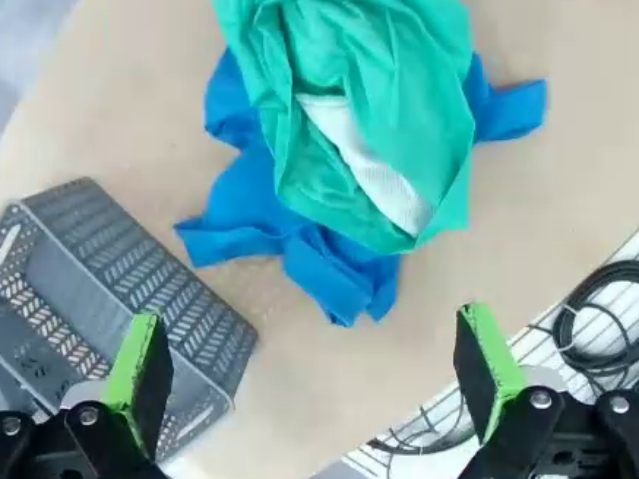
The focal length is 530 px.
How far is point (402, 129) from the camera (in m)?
0.36
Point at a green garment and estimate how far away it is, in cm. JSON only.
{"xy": [337, 3], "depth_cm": 33.7}
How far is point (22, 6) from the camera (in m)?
1.42
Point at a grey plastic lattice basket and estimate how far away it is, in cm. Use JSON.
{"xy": [65, 273], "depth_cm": 59.6}
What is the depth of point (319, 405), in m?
0.60
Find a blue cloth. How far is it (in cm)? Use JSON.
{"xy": [246, 222], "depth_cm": 48.9}
